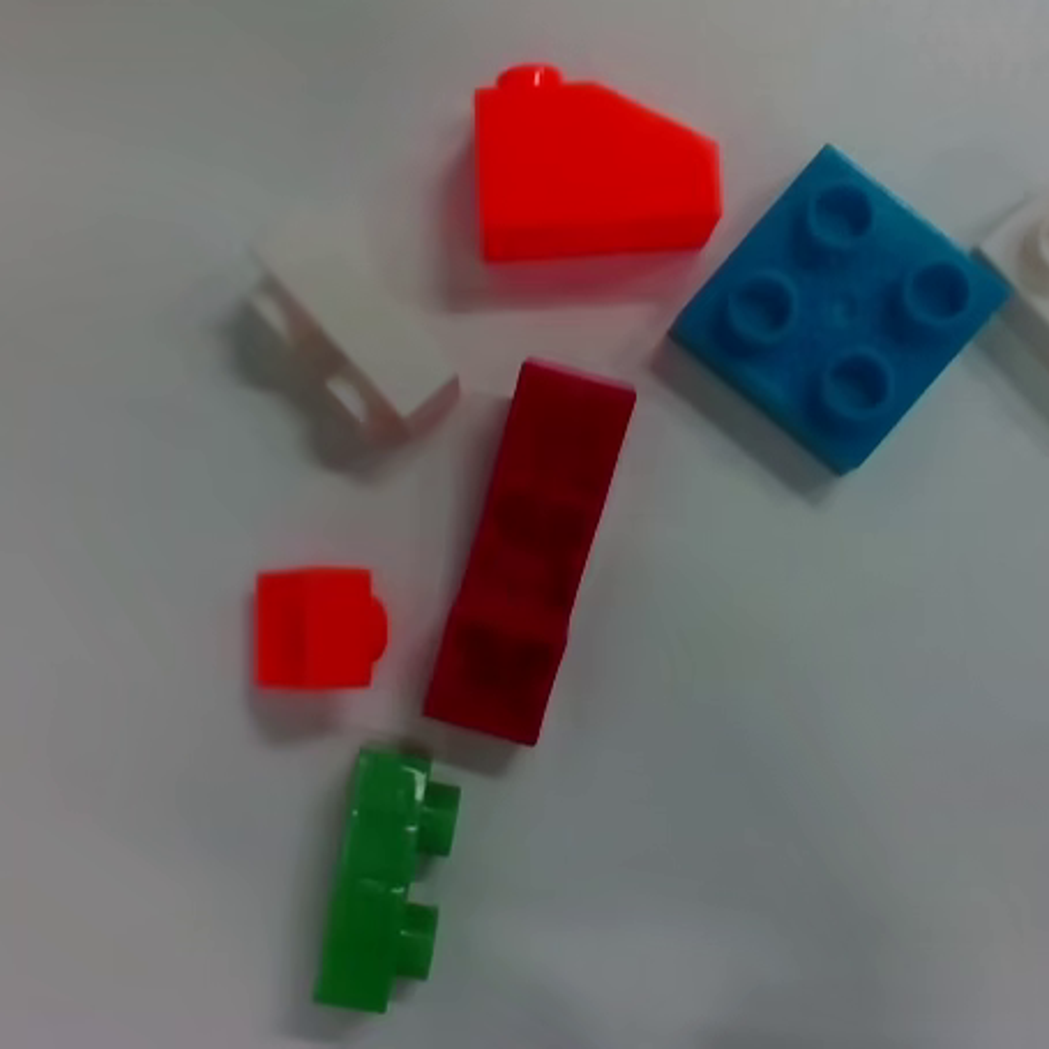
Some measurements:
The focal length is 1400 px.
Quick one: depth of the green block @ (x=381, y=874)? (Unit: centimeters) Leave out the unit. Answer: 18
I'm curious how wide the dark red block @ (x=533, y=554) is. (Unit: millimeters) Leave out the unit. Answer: 15
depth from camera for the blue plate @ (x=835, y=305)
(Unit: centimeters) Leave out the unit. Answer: 19
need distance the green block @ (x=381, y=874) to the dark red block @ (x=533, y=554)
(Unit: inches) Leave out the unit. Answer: 2
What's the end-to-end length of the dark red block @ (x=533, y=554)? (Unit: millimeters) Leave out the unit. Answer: 48
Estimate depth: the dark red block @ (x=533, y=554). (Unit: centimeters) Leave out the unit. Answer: 18
